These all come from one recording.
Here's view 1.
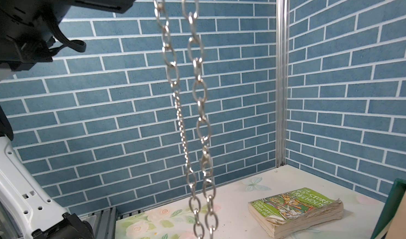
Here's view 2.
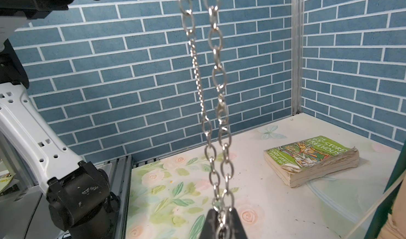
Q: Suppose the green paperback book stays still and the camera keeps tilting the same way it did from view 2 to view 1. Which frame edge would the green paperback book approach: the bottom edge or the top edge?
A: the bottom edge
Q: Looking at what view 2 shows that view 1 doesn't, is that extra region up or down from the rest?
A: down
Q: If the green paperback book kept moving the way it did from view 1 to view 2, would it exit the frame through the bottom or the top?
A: the top
